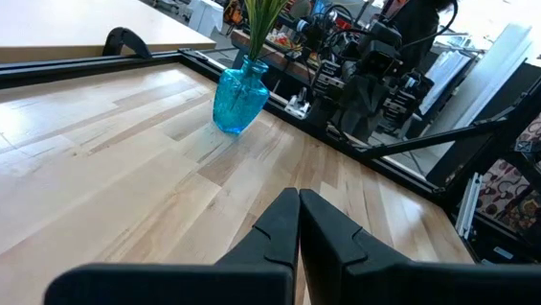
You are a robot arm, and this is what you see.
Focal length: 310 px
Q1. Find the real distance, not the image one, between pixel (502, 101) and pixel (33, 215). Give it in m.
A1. 4.165 m

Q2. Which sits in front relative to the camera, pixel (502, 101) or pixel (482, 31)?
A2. pixel (502, 101)

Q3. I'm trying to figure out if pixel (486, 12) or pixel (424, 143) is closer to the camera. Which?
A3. pixel (424, 143)

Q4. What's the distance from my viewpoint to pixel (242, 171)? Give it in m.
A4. 0.454 m

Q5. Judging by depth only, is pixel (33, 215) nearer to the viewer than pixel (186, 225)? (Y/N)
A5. Y

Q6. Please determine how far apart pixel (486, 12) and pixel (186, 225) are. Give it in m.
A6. 5.937 m

